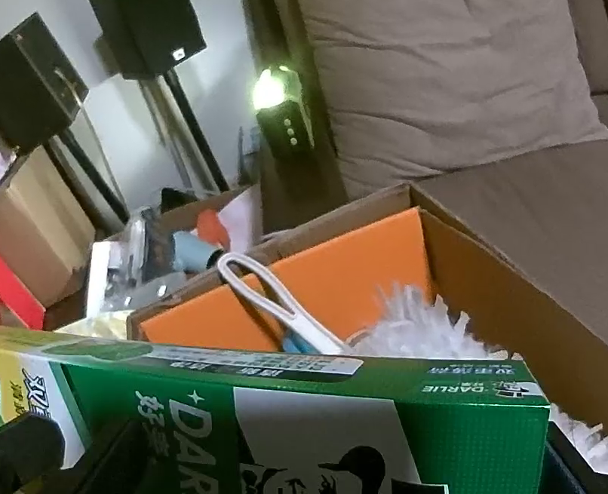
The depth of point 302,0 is 75.7 centimeters.
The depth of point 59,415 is 12.1 centimeters.
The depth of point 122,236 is 79.7 centimeters.
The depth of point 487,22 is 71.7 centimeters.
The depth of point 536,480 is 8.0 centimeters.
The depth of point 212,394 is 10.4 centimeters.
